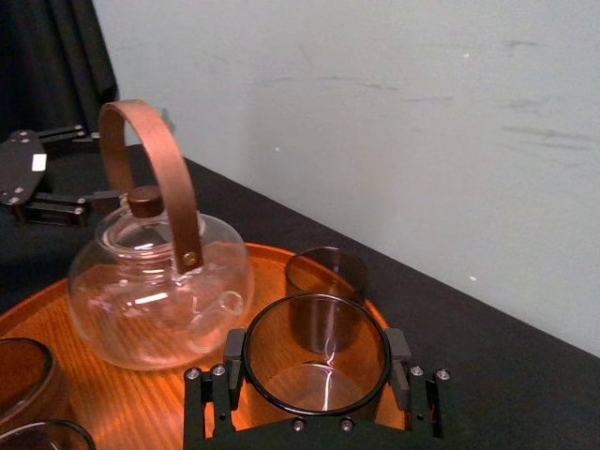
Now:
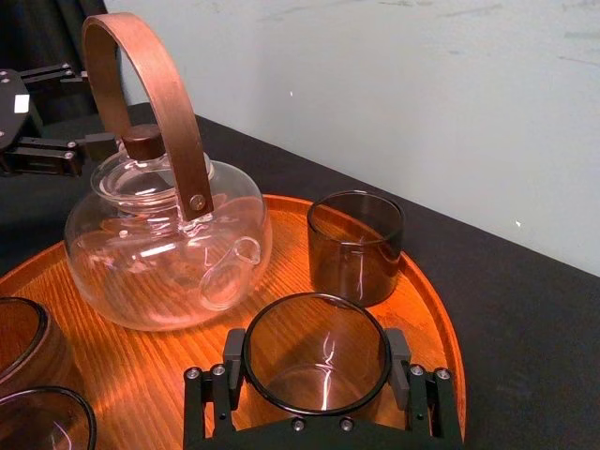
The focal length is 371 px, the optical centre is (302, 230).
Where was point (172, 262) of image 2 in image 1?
[164, 306]
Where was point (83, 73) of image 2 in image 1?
[94, 135]
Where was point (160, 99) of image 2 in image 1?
[165, 176]
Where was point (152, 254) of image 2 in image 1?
[146, 301]
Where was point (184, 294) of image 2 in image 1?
[172, 337]
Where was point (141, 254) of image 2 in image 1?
[136, 301]
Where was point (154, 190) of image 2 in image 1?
[151, 245]
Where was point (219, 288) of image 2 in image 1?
[205, 332]
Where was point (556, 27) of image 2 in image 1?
[494, 120]
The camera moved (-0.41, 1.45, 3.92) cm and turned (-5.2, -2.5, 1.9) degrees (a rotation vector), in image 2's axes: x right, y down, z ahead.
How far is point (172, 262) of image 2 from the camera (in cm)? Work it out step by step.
In image 1: (164, 306)
Lens distortion: small
With the camera's turn undone = (164, 306) rotated by (5.2, 2.5, -1.9) degrees = (186, 275)
Shift in x = 186 - 172 = 14 px
Pixels from centre = 186 - 302 = -116 px
Depth = (focal length * move right - pixels from centre * move ahead) / shift = (371 * (-0.41) - (-116) * 3.92) / 14 = (-152.11 - (-454.72)) / 14 = 302.61 / 14 = 21.6 cm
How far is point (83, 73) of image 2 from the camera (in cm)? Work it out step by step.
In image 1: (94, 135)
Lens distortion: small
With the camera's turn undone = (94, 135) rotated by (5.2, 2.5, -1.9) degrees = (106, 108)
Shift in y = 108 - 73 = 35 px
Pixels from centre = 108 - 230 = -122 px
Depth = (focal length * move down - pixels from centre * move ahead) / shift = (371 * 1.45 - (-122) * 3.92) / 35 = (537.95 - (-478.24)) / 35 = 1016.19 / 35 = 29.0 cm
